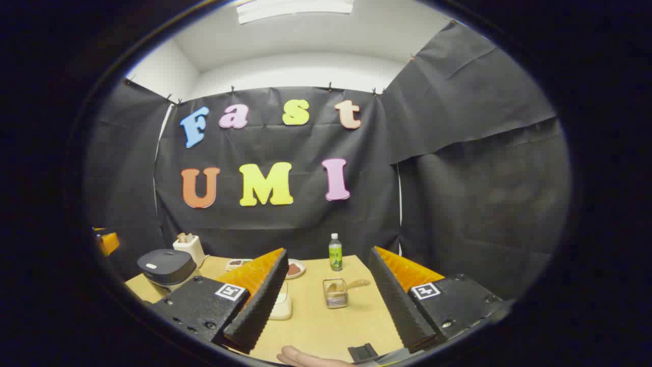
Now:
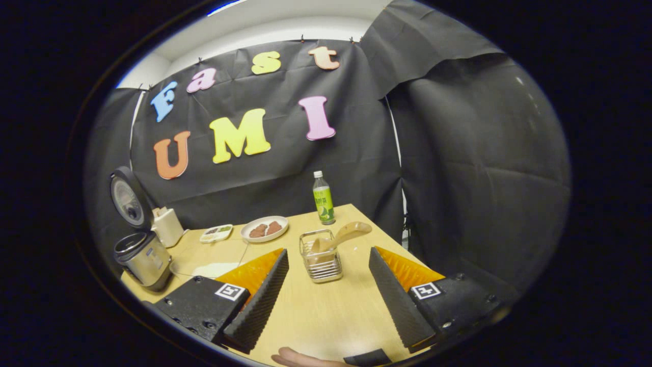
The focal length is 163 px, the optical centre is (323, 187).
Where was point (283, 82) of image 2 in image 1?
[310, 138]
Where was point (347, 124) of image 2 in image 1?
[361, 185]
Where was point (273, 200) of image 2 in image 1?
[289, 244]
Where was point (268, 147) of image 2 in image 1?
[291, 200]
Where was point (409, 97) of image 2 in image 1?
[416, 170]
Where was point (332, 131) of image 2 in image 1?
[347, 194]
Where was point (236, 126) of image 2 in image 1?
[264, 176]
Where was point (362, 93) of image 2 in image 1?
[377, 157]
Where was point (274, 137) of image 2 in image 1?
[297, 193]
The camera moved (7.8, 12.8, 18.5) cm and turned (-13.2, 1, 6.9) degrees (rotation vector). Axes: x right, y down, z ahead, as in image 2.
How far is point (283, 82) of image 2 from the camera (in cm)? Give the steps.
Same point in image 1: (310, 138)
Lens distortion: too large to triangulate
Estimated depth ≈ 78.8 cm
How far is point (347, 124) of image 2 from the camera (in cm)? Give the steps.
Same point in image 1: (361, 185)
Lens distortion: too large to triangulate
Estimated depth ≈ 86.9 cm
